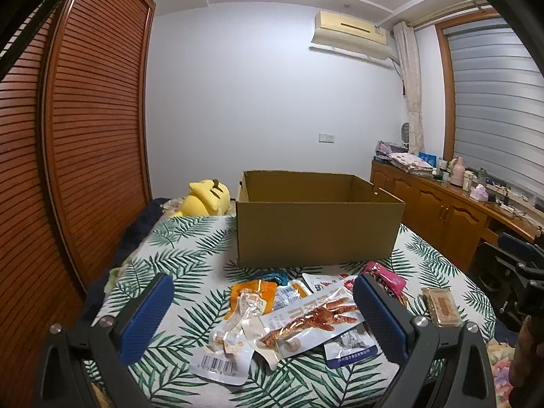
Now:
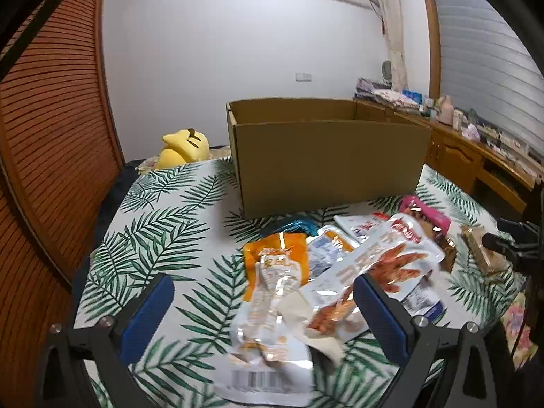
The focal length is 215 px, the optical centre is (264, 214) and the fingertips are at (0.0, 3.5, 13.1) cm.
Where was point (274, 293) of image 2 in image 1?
[242, 316]
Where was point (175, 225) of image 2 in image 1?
[188, 263]
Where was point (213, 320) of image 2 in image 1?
[200, 327]
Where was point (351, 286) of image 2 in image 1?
[295, 320]
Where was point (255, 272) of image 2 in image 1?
[236, 303]
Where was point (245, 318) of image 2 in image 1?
[221, 328]
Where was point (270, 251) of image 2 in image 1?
[248, 291]
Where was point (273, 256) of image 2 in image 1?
[249, 294]
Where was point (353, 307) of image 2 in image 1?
[293, 333]
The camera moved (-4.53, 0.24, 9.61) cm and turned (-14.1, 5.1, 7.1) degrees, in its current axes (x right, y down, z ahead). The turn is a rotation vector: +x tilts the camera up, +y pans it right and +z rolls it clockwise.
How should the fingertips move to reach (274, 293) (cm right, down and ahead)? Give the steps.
Match in image 1: (242, 316)
Lens distortion: small
With the camera's turn undone = (242, 316) rotated by (14.1, -5.1, -7.1) degrees = (234, 261)
Shift in x = 234 - 274 = -40 px
Pixels from centre = 234 - 264 = -30 px
Depth = (focal length × move right - pixels from centre × move ahead) / shift = (215 × (-4.53) - (-30) × 9.61) / (-40) = (-973.95 - (-288.3)) / (-40) = -685.65 / (-40) = 17.1 cm
Right of the camera ≈ 0.8 cm
Down from the camera ≈ 6.7 cm
From the fingertips = (right, down, depth) - fingertips = (0.8, 6.7, 17.1) - (0.0, 3.5, 13.1) = (0.8, 3.2, 4.0) cm
Would the fingertips close on that exact spot? no
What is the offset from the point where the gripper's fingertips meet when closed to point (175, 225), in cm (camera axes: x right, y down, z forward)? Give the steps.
Match in image 1: (188, 263)
Lens distortion: small
With the camera's turn undone = (188, 263) rotated by (14.1, -5.1, -7.1) degrees = (172, 220)
Shift in y = 220 - 225 = -5 px, too small to triangulate
Depth by eye ≈ 27.5 cm
Right of the camera ≈ -12.2 cm
Down from the camera ≈ 1.5 cm
From the fingertips = (right, down, depth) - fingertips = (-12.2, 1.5, 27.5) - (0.0, 3.5, 13.1) = (-12.2, -2.0, 14.4) cm
Would the fingertips close on that exact spot? no
